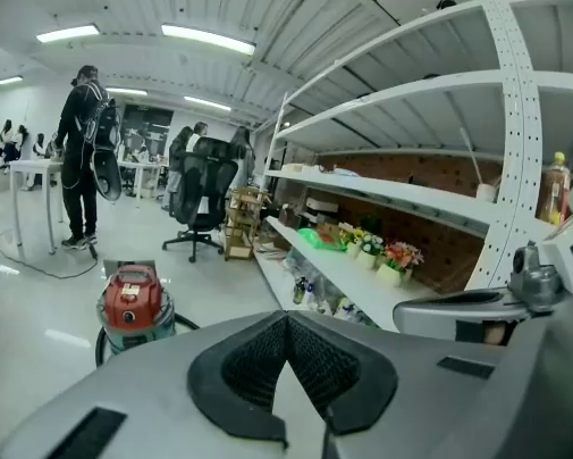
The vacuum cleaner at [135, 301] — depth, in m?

about 0.456 m

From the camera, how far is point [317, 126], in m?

about 1.165 m

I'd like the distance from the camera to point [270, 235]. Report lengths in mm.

about 1808 mm

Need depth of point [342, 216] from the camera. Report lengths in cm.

about 159.7 cm

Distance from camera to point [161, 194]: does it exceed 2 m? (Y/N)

Y

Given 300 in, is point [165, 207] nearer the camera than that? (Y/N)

Y

